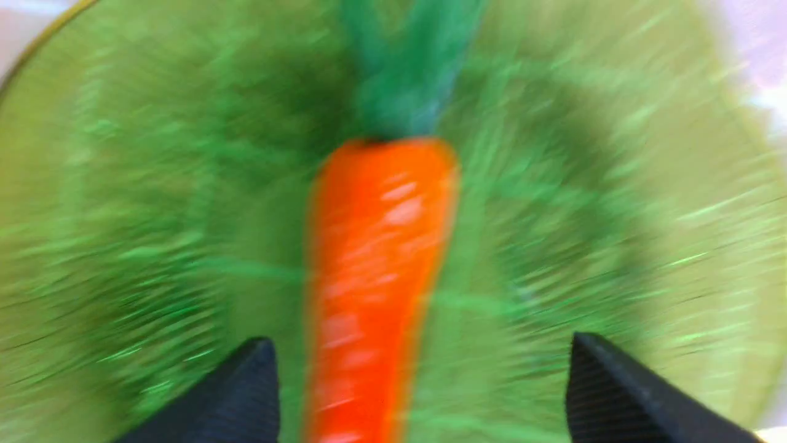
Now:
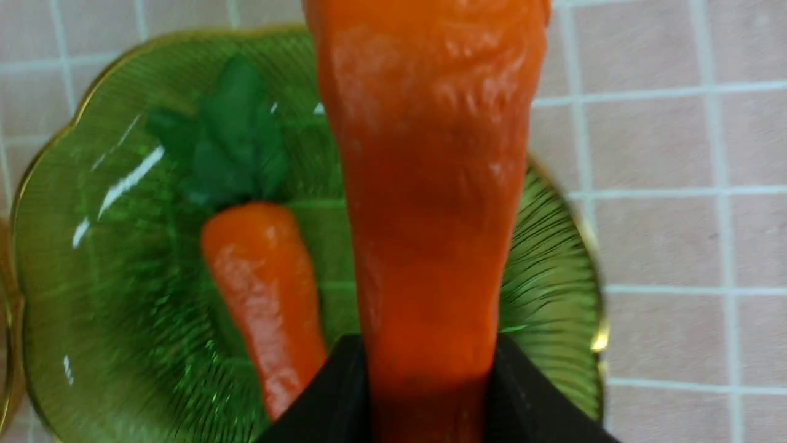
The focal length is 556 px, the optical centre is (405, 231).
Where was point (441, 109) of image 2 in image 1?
moved
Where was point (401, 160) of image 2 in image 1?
moved
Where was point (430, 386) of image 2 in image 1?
moved
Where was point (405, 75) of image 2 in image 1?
moved
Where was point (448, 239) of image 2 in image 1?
moved
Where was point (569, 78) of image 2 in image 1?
out of view
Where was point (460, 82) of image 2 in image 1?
moved
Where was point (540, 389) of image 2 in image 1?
on the gripper
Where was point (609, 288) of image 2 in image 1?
out of view
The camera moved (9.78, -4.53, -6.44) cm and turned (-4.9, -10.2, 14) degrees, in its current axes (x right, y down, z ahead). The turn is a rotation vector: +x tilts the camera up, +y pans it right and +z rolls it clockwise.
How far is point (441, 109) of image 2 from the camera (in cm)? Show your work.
In image 1: it moved, so can't triangulate
Depth ≈ 7.4 cm
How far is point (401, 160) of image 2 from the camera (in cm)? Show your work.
In image 1: it moved, so can't triangulate
Depth ≈ 7.8 cm
